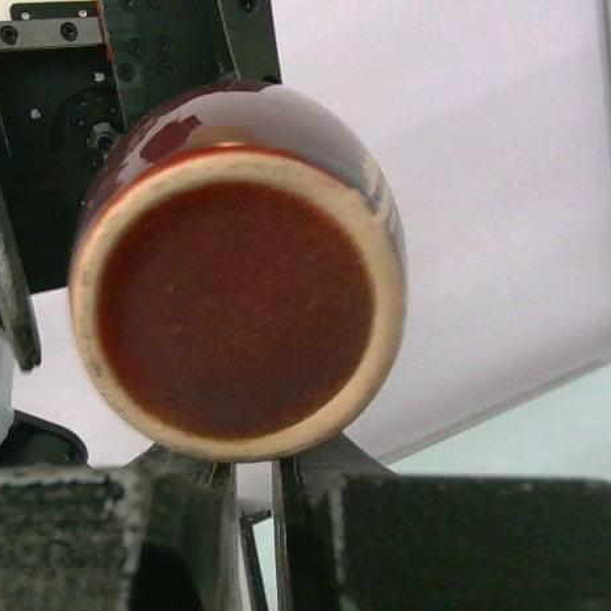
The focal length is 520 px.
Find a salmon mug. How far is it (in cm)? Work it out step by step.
Location: (238, 279)
Endpoints: (70, 271), (405, 271)
Size in the image = 405 - 70 = 335 px
Actual size ≈ 4.7 cm
Distance = focal length · actual size / size in the image = 520 · 4.7 / 335 = 7.3 cm
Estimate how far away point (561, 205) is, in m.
0.745
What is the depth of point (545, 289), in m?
0.797
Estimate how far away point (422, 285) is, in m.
0.764
